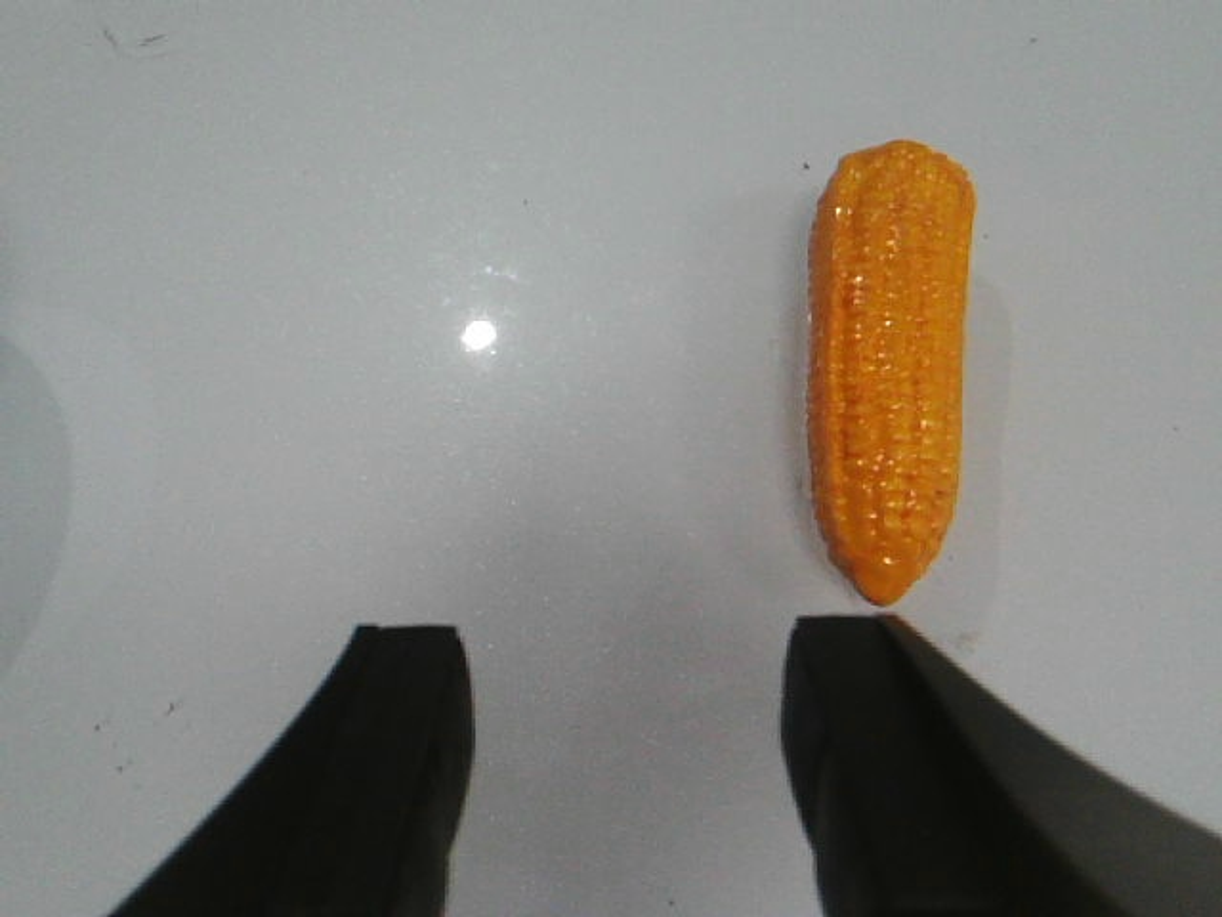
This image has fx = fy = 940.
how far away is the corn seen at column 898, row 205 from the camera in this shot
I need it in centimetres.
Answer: Approximately 27.1 centimetres.
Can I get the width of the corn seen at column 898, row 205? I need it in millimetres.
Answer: It measures about 40 millimetres.
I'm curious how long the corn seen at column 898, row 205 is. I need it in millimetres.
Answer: Around 135 millimetres long.
